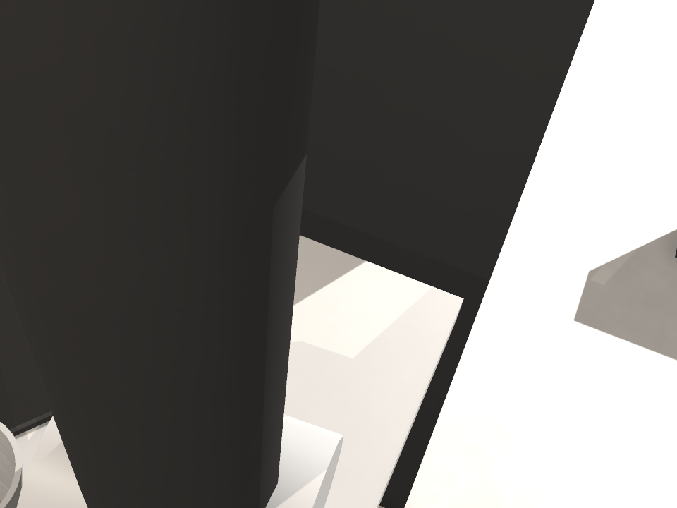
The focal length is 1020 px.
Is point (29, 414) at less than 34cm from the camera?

No.

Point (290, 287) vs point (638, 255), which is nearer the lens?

point (290, 287)

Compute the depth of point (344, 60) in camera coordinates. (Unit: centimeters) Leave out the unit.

86

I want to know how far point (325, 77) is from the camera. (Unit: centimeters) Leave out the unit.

88

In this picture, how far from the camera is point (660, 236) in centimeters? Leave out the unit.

174

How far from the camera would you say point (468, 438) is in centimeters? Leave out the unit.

142

